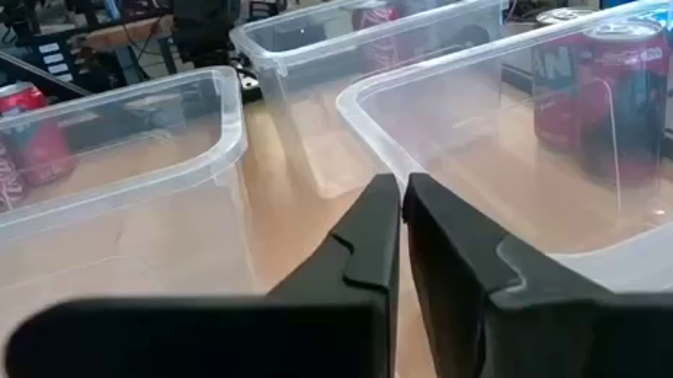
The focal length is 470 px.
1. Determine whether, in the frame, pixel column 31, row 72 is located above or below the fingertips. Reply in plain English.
In the frame, pixel column 31, row 72 is above the fingertips.
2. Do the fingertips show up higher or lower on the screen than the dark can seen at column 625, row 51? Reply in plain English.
The fingertips are lower in the picture.
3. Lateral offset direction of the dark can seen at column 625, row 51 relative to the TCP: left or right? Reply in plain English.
Horizontally, the dark can seen at column 625, row 51 is offset from the gripper to the right.
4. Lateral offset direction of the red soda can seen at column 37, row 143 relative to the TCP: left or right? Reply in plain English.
Horizontally, the red soda can seen at column 37, row 143 is offset from the gripper to the left.
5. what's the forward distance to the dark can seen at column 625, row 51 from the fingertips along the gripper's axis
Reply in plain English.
The remaining forward travel before the fingers are even with the dark can seen at column 625, row 51 is 22.5cm.
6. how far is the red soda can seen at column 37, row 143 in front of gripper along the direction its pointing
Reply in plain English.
Along the gripper's pointing direction, the red soda can seen at column 37, row 143 lies ahead of the fingertips by 22.0cm.
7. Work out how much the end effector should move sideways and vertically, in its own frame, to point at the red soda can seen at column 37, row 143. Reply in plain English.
The alignment correction needed for the red soda can seen at column 37, row 143 in the gripper's own frame is 24.4cm to the left and 8.0cm down.
